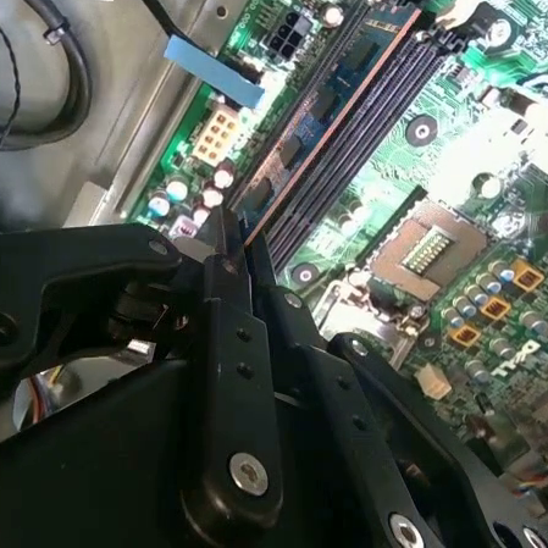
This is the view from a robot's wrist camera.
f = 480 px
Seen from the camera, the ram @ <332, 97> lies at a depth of 15.8 centimetres.
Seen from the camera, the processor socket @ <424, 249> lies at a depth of 20.7 centimetres.
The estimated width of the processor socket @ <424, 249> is 3.9 centimetres.
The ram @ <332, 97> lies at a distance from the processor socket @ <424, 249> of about 8.7 centimetres.
